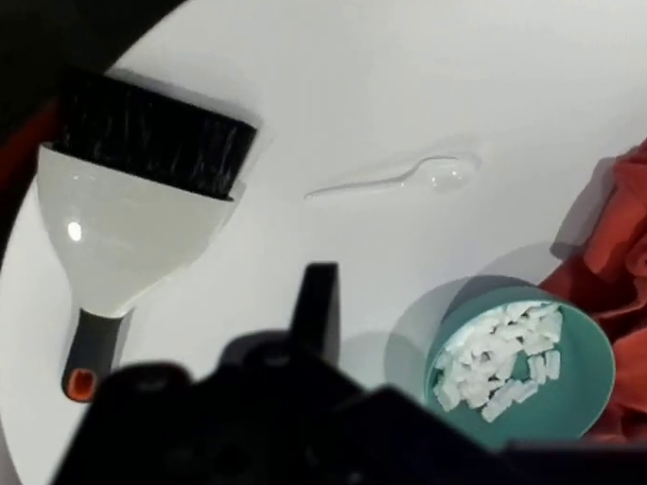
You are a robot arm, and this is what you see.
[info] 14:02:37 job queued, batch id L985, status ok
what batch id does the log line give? L985
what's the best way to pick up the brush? grip it by the dark handle
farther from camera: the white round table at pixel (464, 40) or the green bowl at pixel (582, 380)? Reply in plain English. Of the white round table at pixel (464, 40) and the green bowl at pixel (582, 380), the camera is farther from the green bowl.
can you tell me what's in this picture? a white table with a black-bristled brush, a small white spoon, a teal bowl of white chunks and some red cloth, with a dark gripper at the bottom.
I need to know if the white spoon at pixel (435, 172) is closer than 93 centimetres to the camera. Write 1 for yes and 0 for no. 1
